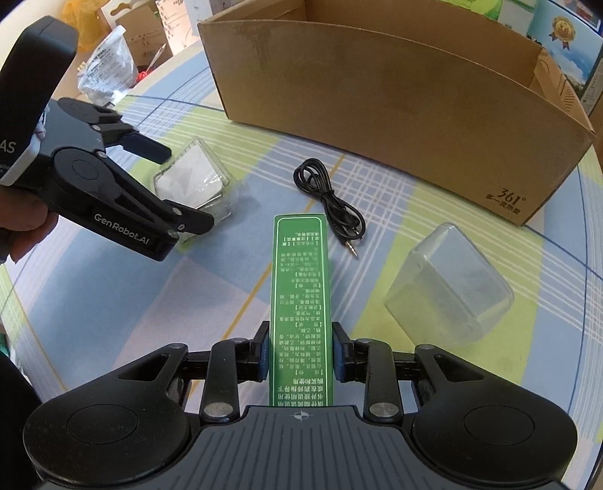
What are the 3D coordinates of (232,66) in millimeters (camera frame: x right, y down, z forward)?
(-65, -182, 213)

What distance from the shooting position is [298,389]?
0.108 meters

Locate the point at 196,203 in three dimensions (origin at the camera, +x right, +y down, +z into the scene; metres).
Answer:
(-0.082, -0.045, 0.208)

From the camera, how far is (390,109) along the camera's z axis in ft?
0.616

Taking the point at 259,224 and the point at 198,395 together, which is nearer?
the point at 198,395

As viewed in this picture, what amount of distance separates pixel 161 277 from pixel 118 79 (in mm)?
1125

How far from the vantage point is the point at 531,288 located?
18.7 cm

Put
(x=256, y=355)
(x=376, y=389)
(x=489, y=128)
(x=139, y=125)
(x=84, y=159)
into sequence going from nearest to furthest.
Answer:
(x=376, y=389) → (x=256, y=355) → (x=84, y=159) → (x=489, y=128) → (x=139, y=125)

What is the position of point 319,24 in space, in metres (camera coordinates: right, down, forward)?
(0.012, -0.164, 0.144)

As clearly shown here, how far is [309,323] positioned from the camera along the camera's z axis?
120 millimetres

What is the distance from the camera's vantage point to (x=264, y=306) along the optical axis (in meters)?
0.200

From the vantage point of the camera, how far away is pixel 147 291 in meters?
0.210

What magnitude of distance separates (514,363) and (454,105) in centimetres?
20.0

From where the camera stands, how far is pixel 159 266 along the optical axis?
0.719 feet

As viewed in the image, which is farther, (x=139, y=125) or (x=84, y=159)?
(x=139, y=125)

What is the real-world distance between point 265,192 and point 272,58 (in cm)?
12.1

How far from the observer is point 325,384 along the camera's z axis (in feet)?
0.355

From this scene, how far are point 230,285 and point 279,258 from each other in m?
0.088

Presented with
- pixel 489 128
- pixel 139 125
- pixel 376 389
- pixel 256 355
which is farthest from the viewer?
pixel 139 125

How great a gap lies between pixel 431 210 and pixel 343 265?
98 mm

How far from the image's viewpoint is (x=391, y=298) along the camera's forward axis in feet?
0.588

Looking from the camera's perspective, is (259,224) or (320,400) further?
(259,224)

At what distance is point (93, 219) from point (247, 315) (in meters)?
0.124
